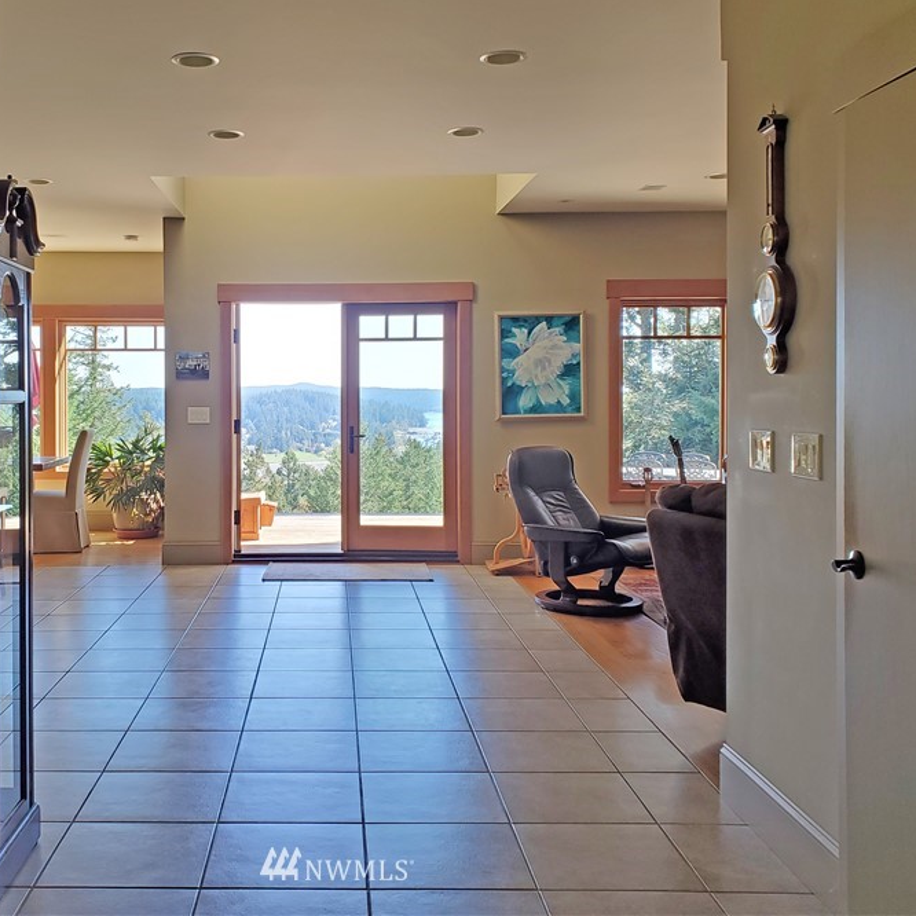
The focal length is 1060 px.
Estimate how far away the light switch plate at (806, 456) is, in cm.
297.0
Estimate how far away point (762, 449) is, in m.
3.274
